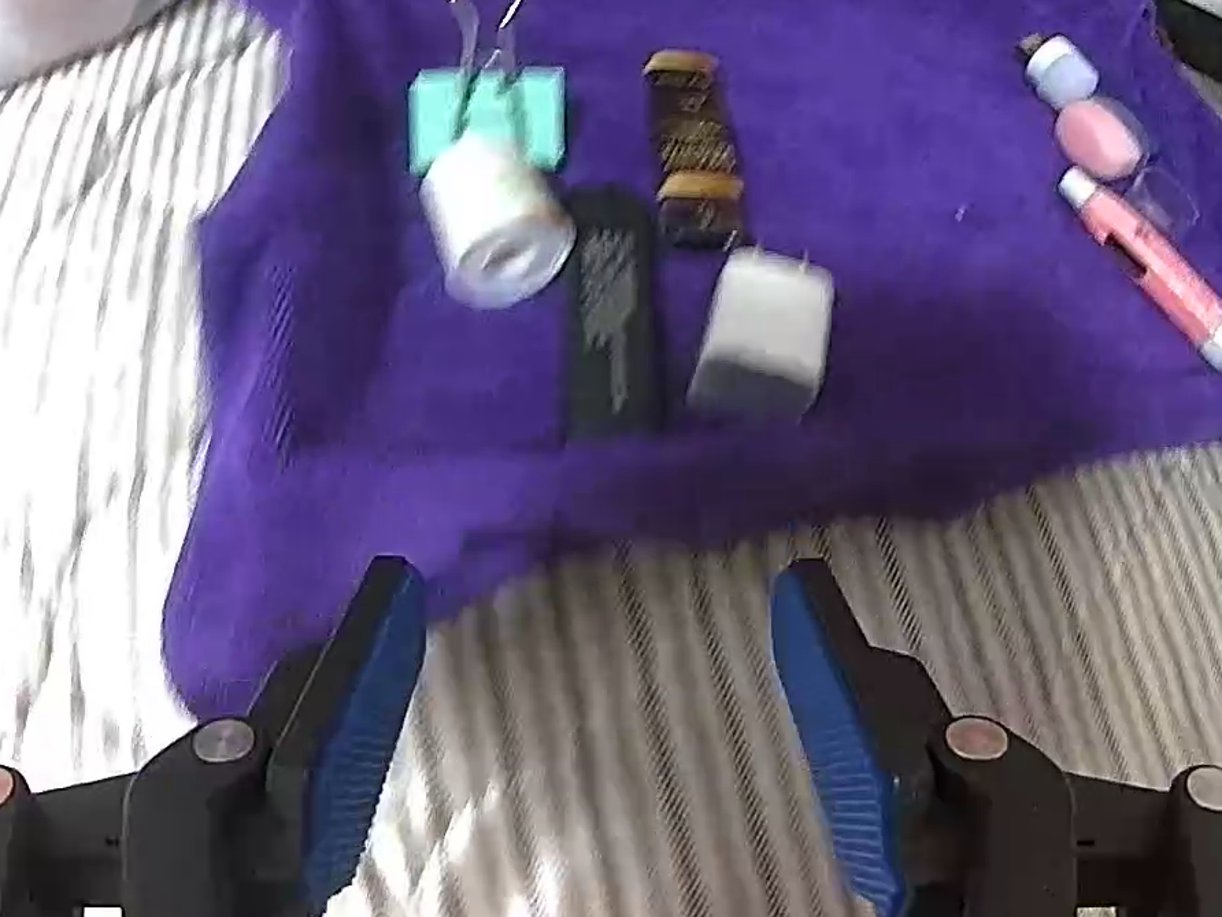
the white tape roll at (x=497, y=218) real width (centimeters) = 3.1
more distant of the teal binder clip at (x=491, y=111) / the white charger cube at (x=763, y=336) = teal binder clip
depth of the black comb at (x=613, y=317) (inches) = 7.6
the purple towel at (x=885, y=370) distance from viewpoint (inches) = 8.2
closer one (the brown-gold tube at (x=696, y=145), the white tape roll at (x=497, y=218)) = white tape roll
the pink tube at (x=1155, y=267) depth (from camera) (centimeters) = 23.5
